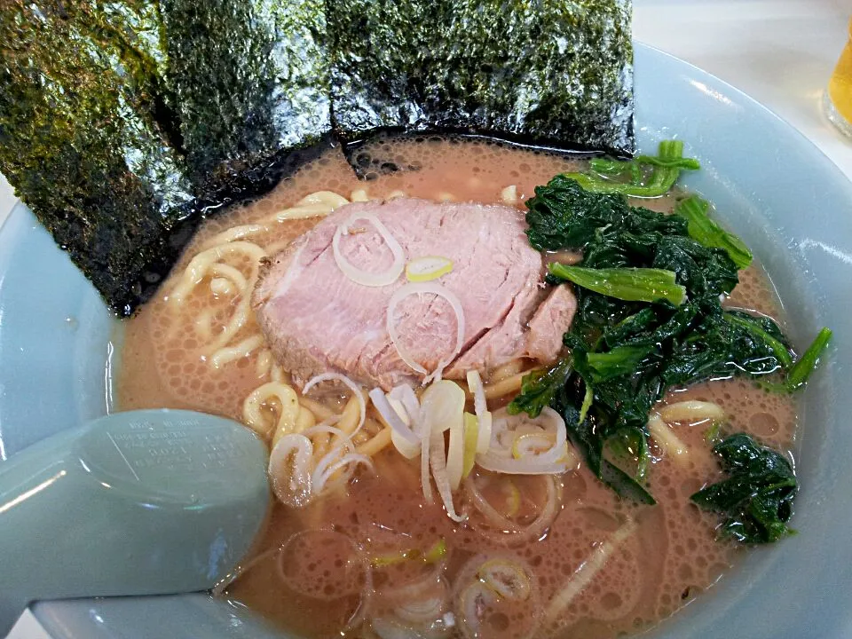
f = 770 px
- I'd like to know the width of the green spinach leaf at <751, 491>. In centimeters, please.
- Approx. 2.7 centimeters.
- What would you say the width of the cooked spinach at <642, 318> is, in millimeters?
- Approx. 67 millimeters.
